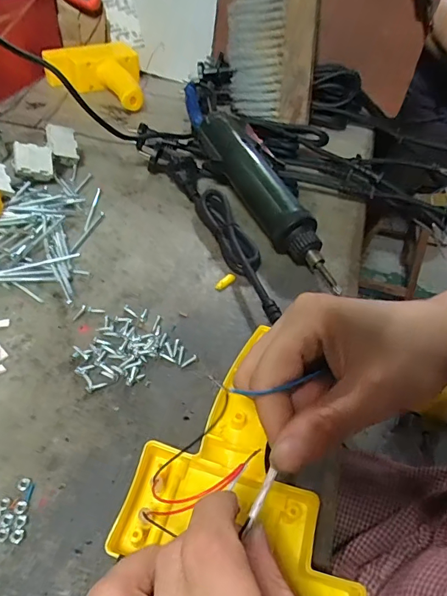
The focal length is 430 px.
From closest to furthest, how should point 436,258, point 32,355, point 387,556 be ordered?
point 32,355, point 387,556, point 436,258

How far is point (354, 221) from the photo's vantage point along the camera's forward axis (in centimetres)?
46.4

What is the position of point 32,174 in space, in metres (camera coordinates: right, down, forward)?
(-0.196, -0.125, 0.442)

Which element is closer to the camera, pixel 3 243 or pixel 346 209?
pixel 3 243

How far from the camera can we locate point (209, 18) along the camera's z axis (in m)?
0.623

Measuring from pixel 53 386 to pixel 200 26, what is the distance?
56.4 centimetres

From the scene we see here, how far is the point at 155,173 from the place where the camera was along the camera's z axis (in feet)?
1.620

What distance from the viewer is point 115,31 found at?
2.218 feet

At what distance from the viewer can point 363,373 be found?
0.188 metres

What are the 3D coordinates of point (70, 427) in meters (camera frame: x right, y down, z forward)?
(-0.099, 0.083, 0.270)

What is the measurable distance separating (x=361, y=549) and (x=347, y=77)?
574 mm

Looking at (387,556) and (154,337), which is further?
(387,556)

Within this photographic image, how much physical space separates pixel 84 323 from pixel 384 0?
0.499 metres

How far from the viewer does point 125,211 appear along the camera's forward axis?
443 millimetres

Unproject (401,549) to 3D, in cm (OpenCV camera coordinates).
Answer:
(16.2, 23.0, 38.6)

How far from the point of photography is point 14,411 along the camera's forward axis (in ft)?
0.902

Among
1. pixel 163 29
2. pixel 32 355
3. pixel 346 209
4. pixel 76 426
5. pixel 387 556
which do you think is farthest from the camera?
pixel 163 29

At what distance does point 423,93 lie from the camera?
940 mm

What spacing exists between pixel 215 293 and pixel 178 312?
4.0cm

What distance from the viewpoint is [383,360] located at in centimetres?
18.9

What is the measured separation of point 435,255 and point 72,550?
1.745 metres

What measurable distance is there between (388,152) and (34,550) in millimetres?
634

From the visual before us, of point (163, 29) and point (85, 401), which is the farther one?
point (163, 29)
